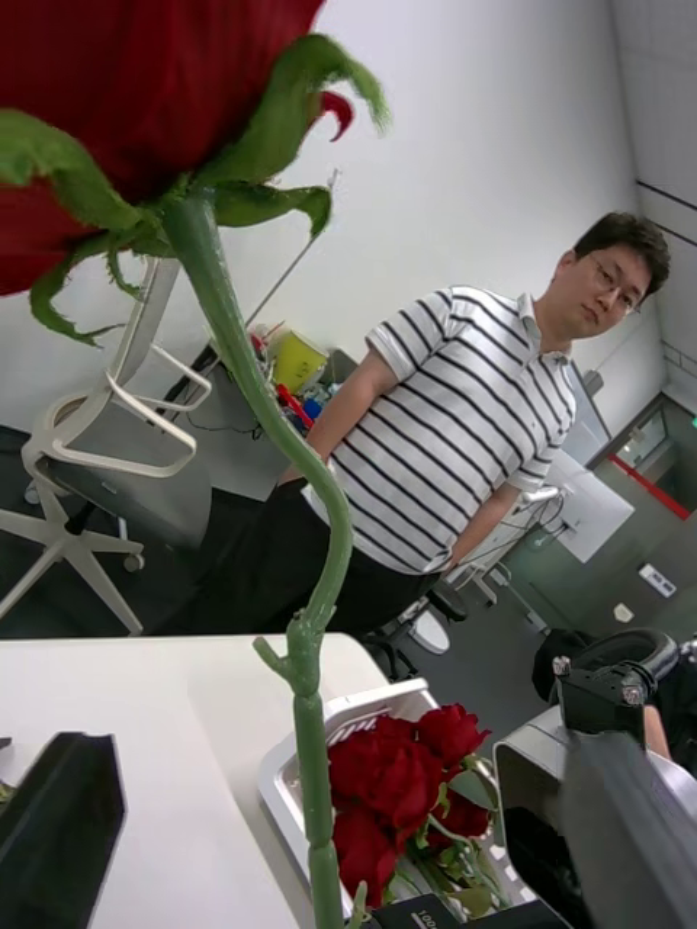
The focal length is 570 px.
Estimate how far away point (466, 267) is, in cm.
298.2
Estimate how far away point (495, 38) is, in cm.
220.8
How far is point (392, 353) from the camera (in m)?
1.145
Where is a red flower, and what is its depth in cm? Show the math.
Pixel: (453, 733)
Endpoints: (433, 711), (470, 752)
Apparent size = √((470 − 433)² + (752 − 711)²) = 55 px
Actual size ≈ 6.0 cm
Depth = focal length × actual size ÷ apparent size = 570 × 6.0 ÷ 55 = 62.2 cm
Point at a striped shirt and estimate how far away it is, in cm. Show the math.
Pixel: (472, 395)
Endpoints: (370, 335), (497, 486)
Apparent size = √((497 − 370)² + (486 − 335)²) = 197 px
Actual size ≈ 41.6 cm
Depth = focal length × actual size ÷ apparent size = 570 × 41.6 ÷ 197 = 120.4 cm
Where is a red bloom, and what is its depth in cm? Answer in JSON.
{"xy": [461, 817], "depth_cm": 60.2}
